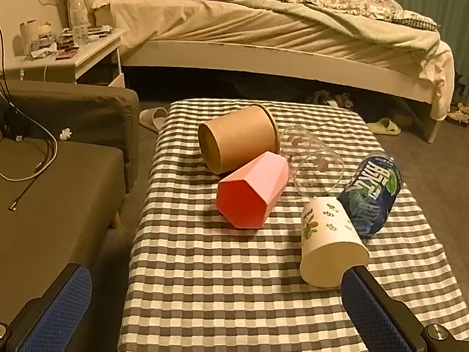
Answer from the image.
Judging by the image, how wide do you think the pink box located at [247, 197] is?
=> approximately 0.059 metres
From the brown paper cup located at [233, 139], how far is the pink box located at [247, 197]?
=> approximately 0.093 metres
